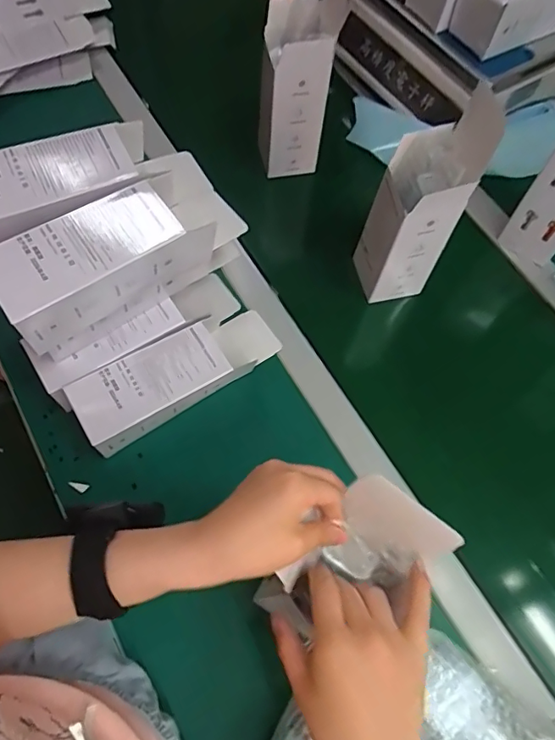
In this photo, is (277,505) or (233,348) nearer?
(277,505)

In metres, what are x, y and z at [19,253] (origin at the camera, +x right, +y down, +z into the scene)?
(-0.211, -0.095, 0.413)

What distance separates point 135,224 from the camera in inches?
17.35

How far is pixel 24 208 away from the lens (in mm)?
436

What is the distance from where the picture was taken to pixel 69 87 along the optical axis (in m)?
0.82

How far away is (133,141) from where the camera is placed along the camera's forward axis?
52.2 cm

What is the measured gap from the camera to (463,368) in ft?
2.91

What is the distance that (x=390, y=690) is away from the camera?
0.28 meters

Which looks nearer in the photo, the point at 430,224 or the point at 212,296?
the point at 430,224

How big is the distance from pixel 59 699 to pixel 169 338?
0.35 metres

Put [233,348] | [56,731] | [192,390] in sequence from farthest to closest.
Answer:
1. [233,348]
2. [192,390]
3. [56,731]

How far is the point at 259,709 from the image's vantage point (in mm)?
496

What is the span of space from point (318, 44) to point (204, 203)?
0.23 m

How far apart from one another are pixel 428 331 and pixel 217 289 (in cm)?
41.8

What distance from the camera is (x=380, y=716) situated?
0.28 metres

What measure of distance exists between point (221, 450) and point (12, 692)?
0.32 m

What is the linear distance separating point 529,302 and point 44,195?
69.5 cm

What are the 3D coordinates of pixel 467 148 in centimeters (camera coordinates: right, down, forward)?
(18.2, -21.2, 51.8)

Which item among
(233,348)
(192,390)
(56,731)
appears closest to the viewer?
(56,731)

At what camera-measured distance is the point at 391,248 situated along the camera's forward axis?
0.57 meters

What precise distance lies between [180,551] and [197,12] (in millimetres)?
1582

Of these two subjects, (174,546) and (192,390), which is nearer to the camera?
(174,546)

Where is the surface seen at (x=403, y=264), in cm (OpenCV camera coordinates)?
(14.4, -12.0, 60.5)
